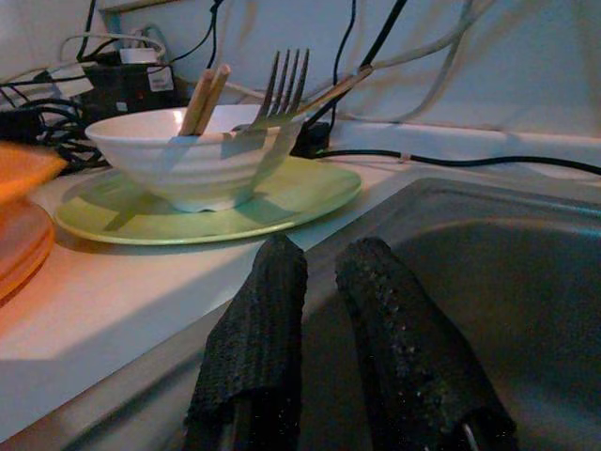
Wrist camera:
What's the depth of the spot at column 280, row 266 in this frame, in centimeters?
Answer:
Depth: 8.5 cm.
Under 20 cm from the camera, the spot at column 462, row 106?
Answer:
no
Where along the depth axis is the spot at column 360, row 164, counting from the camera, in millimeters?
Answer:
399 mm or so.
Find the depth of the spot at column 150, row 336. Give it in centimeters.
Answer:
Its depth is about 16.8 cm.
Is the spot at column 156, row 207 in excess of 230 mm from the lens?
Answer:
yes
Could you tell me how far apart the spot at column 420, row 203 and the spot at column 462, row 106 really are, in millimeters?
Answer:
I'd say 136 mm.
